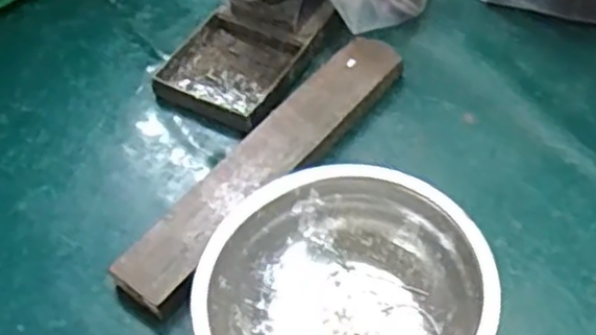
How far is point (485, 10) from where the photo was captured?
1.555 ft

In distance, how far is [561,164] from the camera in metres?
0.391

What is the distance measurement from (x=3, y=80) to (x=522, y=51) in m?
0.316

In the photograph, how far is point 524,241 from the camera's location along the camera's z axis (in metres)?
0.366

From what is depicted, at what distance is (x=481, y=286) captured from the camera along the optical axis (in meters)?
0.314

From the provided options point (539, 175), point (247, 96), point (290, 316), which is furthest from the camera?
point (247, 96)

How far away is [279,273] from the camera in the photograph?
0.359 metres

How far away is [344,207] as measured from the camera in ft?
1.189

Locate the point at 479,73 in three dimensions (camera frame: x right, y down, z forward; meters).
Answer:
(0.108, -0.055, 0.440)

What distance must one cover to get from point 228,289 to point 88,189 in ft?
0.385

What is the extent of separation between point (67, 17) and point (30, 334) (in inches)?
8.81

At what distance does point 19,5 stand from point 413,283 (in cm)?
32.2

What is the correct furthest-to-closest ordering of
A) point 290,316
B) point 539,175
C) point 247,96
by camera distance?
1. point 247,96
2. point 539,175
3. point 290,316

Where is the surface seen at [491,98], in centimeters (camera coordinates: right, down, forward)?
(11.1, -3.9, 42.6)

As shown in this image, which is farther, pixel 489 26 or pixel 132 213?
pixel 489 26

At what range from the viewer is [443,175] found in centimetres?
39.0

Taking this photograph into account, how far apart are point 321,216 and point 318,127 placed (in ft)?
0.200

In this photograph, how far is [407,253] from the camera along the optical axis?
0.360m

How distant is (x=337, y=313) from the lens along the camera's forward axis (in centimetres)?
35.0

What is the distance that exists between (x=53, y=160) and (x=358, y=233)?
0.181 m

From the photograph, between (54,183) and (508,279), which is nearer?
(508,279)

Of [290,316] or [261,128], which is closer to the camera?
[290,316]

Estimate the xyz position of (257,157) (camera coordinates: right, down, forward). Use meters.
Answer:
(-0.021, -0.005, 0.395)
